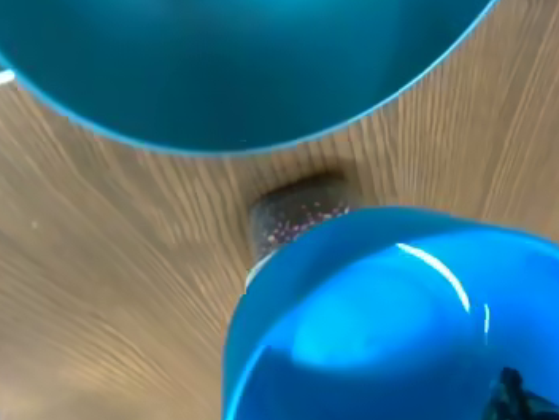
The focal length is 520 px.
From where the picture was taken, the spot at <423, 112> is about 14.6 inches away.
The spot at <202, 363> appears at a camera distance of 24.1 inches.
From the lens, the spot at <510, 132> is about 16.6 inches away.
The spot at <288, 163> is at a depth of 14.7 inches.
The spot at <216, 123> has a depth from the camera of 7.8 inches.
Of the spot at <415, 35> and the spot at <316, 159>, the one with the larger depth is the spot at <316, 159>.
